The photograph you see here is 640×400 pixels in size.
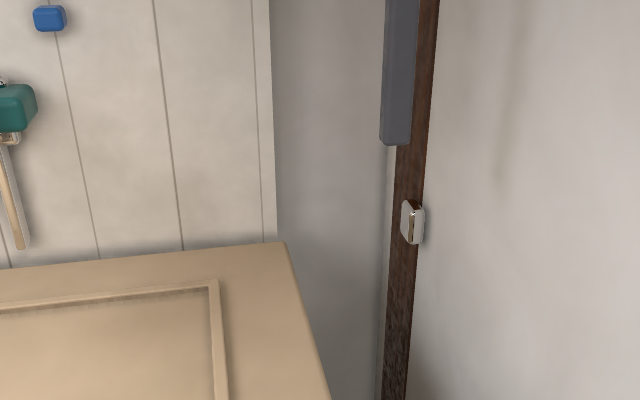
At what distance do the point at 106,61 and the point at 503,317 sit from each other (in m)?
1.030

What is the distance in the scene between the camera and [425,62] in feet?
4.513

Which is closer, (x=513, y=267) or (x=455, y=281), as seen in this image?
(x=513, y=267)

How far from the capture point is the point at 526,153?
982 mm

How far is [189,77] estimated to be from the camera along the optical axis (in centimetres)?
141.8

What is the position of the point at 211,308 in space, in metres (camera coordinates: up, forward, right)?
(-0.244, 1.327, -0.244)

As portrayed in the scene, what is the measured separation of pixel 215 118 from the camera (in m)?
1.476

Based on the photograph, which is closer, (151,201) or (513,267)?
(513,267)

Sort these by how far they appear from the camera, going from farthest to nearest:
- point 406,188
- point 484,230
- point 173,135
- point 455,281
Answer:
point 406,188 → point 173,135 → point 455,281 → point 484,230

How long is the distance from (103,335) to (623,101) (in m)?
1.079

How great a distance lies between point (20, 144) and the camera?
1.410m

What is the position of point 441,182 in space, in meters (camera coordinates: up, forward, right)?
(0.040, 1.358, 0.279)

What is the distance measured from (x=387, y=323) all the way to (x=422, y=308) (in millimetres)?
354

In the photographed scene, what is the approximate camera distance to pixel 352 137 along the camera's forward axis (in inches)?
67.11

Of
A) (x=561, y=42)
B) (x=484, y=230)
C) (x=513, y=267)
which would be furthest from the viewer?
(x=484, y=230)

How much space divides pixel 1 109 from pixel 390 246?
1090 millimetres

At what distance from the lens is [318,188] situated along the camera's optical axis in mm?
1756

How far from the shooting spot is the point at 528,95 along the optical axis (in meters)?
0.960

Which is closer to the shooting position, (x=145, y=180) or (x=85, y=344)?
(x=85, y=344)

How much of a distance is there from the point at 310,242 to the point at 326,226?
0.072 metres

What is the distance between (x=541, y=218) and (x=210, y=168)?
0.870 m

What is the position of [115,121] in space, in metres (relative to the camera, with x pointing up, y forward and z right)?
(0.190, 1.430, -0.495)

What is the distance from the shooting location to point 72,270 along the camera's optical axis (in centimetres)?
149.3
